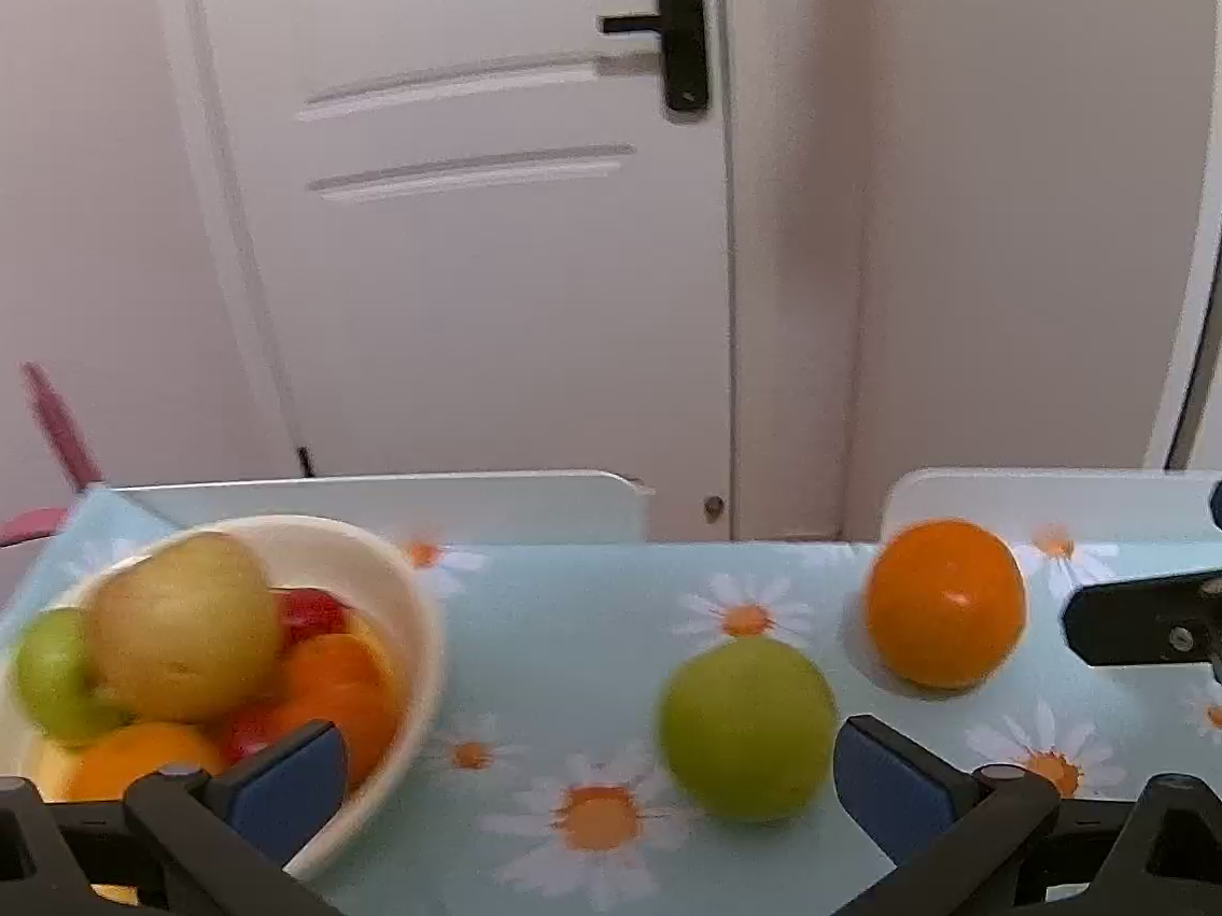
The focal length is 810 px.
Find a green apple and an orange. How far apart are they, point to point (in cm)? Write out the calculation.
Green apple: at (747, 715), depth ~ 21.7 cm
Orange: at (944, 594), depth ~ 25.3 cm
Offset across the image ~ 8.2 cm
Depth offset = 25.3 - 21.7 = 3.6 cm
Total distance = sqrt(offset across the image**2 + depth offset**2) = sqrt(8.2**2 + 3.6**2) = 9.0 cm
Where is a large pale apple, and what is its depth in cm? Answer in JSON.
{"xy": [184, 633], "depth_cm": 22.6}
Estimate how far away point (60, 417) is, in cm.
45.1
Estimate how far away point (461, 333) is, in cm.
123.1
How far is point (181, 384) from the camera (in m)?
1.108
